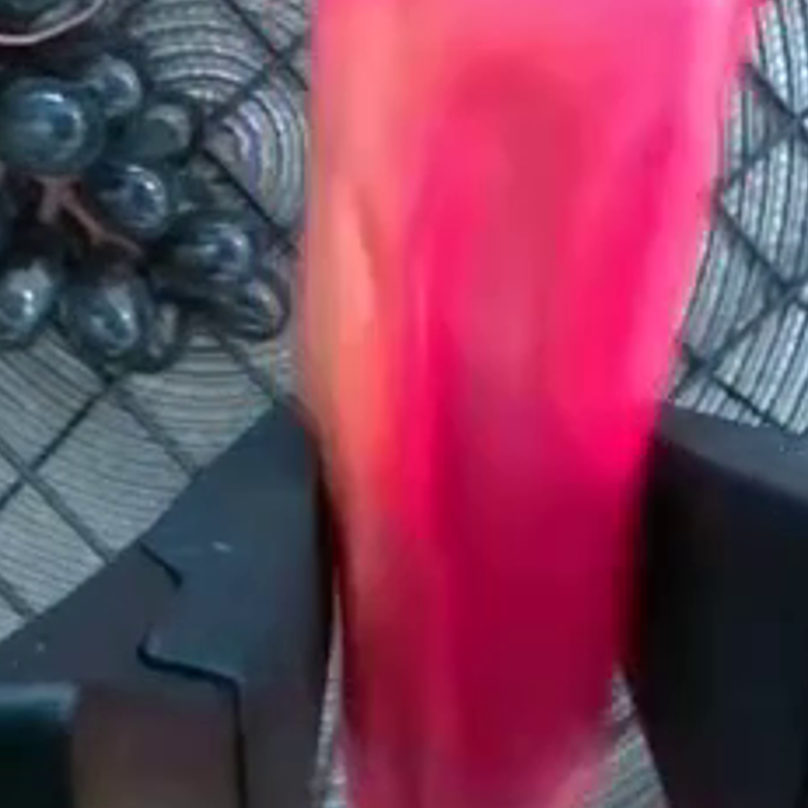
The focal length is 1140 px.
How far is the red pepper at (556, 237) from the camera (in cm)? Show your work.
True span ~ 2.9 cm
Opposite edges: (309, 202), (696, 258)
Span in the image = sqrt((696 - 309)**2 + (258 - 202)**2) = 391 px
Depth = focal length * true span / span in the image = 1140 * 2.9 / 391 = 8.5 cm
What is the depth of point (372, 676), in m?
0.09
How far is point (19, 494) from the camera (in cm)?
25.4
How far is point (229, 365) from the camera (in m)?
0.25
